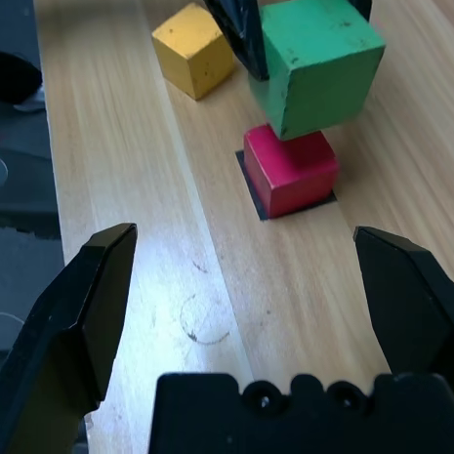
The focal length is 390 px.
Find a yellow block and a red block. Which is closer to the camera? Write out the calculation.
Yellow block: pixel (193, 53), depth ≈ 24.7 cm
Red block: pixel (293, 173), depth ≈ 20.4 cm
Depths: 20.4 < 24.7
Answer: red block
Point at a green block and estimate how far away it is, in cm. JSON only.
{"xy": [323, 51], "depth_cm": 14.6}
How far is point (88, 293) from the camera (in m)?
0.09
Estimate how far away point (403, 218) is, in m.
0.23
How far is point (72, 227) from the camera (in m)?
0.24
